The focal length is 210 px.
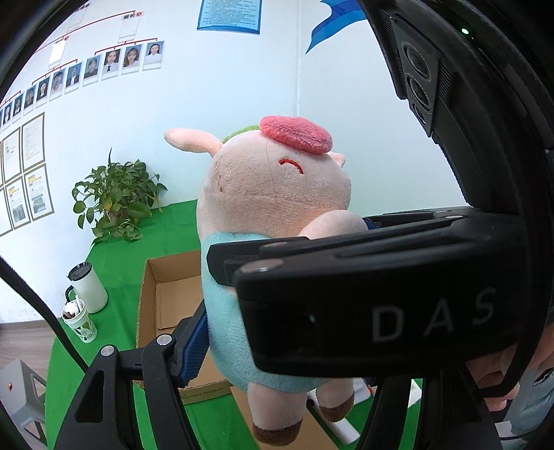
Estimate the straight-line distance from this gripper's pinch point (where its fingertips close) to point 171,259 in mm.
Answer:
507

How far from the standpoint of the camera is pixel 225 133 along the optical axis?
45.57 inches

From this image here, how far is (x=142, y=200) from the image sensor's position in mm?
950

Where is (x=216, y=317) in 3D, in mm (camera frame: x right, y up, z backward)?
(-28, -35, -89)

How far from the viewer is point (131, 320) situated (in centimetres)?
44.3

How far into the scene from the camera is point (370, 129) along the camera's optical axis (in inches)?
29.56

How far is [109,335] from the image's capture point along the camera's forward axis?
37.9cm

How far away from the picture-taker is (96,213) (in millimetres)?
745

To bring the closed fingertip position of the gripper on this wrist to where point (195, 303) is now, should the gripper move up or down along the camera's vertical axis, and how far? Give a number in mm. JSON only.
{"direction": "down", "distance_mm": 132}

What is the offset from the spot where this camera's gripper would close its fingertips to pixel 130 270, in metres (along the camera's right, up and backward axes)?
(-0.536, -0.075, -0.508)

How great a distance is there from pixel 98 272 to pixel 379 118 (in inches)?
49.97

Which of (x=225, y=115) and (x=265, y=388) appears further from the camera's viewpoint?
(x=225, y=115)

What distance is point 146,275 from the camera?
498 mm

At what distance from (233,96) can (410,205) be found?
1133 millimetres

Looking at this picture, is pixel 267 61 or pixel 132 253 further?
pixel 267 61

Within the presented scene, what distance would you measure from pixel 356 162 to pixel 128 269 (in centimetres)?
103.0

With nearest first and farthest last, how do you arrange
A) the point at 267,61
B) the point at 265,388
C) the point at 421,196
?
the point at 265,388, the point at 421,196, the point at 267,61

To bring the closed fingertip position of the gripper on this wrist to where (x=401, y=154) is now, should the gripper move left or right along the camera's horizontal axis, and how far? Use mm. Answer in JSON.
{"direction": "right", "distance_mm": 466}

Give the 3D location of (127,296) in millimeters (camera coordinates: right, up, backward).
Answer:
(-459, -172, -522)

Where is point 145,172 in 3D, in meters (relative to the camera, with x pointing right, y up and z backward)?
(-0.730, 0.371, -0.976)

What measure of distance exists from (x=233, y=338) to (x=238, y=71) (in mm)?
1423

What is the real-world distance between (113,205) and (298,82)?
1.23m

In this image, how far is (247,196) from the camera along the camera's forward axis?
0.09 meters

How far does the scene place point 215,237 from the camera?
3.76 inches

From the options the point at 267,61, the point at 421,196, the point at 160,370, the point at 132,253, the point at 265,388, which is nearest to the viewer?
the point at 160,370

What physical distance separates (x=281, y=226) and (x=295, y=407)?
0.288 feet
